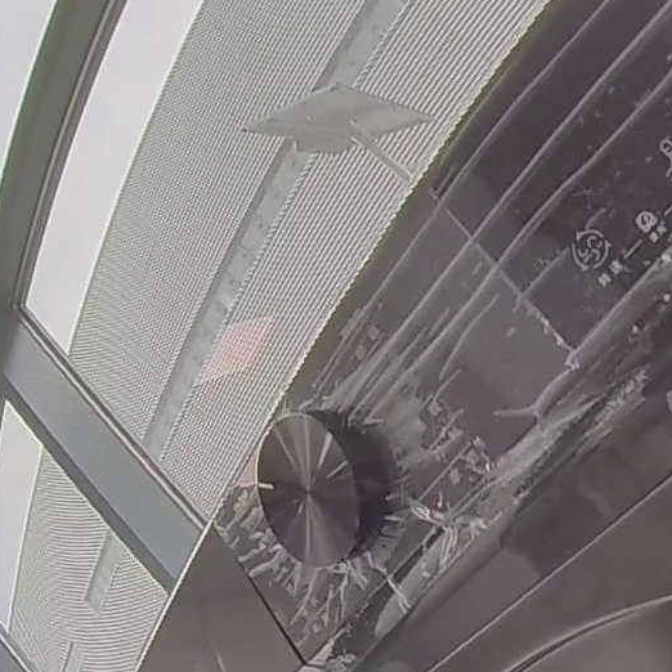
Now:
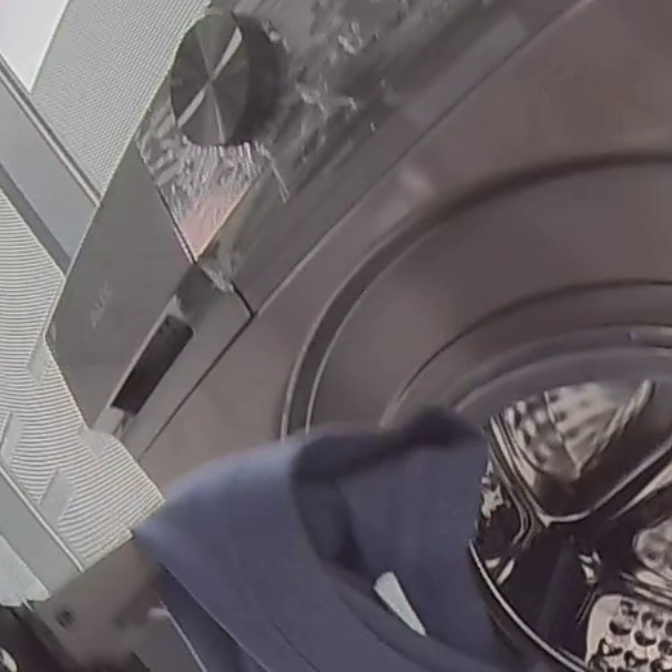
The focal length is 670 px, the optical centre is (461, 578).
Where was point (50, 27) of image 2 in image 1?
[82, 289]
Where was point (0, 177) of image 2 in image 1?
[47, 440]
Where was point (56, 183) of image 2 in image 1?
[98, 441]
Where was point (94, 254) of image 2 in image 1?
[182, 628]
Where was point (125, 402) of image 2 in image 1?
out of view
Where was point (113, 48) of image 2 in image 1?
[150, 321]
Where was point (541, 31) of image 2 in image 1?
out of view
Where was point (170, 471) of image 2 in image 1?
out of view
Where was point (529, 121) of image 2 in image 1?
out of view
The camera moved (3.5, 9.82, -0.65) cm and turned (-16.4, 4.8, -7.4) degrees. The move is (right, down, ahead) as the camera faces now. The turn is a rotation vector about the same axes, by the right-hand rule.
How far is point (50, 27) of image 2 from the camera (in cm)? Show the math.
In image 1: (82, 289)
Lens distortion: too large to triangulate
Estimated depth ≈ 105.0 cm
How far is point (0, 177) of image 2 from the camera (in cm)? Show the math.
In image 1: (47, 440)
Lens distortion: too large to triangulate
Estimated depth ≈ 117.8 cm
